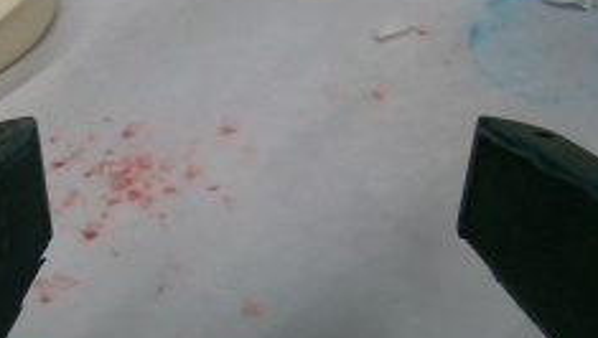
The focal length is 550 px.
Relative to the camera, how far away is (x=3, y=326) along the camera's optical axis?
80 mm

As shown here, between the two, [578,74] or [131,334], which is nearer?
[131,334]

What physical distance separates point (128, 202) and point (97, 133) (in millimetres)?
31

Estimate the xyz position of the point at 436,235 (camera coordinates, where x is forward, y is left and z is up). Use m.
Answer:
(0.141, -0.033, -0.016)

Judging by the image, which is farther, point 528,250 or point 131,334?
point 131,334

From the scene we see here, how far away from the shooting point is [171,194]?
156 mm

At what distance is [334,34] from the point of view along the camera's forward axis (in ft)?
0.611

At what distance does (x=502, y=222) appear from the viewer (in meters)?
0.089

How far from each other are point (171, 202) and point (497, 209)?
93mm

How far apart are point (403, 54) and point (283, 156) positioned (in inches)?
2.03

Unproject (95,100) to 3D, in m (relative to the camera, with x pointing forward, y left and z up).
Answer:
(0.181, 0.069, 0.023)

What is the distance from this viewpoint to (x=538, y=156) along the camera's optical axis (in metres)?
0.083

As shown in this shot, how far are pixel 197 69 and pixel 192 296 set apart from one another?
8.1cm

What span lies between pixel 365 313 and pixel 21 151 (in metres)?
0.084

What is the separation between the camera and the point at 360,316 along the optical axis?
0.130 m

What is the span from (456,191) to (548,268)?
0.065m

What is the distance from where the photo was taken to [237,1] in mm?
202

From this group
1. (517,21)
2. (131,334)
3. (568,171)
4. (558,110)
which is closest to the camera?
(568,171)

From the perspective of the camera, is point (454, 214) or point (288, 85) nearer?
point (454, 214)

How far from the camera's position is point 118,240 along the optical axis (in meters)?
0.148

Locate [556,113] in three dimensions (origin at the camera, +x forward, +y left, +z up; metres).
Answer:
(0.159, -0.068, 0.015)

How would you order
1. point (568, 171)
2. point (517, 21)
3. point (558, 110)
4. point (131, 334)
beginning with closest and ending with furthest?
point (568, 171), point (131, 334), point (558, 110), point (517, 21)

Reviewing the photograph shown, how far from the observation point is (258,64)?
7.16 inches
